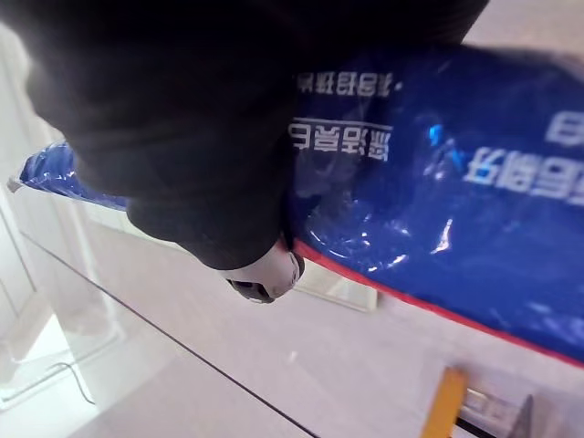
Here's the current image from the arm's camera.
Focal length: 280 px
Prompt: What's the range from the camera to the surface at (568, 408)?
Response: 160 millimeters

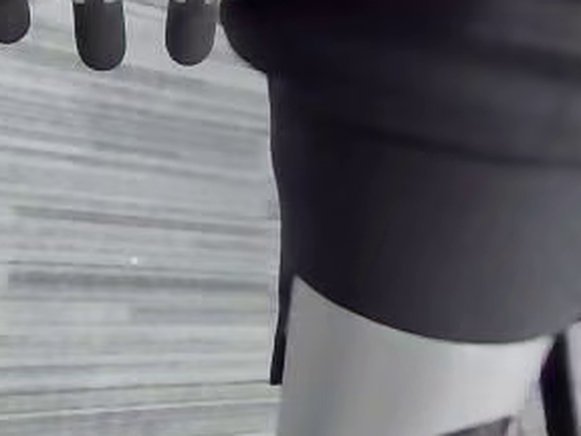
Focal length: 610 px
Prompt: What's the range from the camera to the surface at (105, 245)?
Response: 641 millimeters

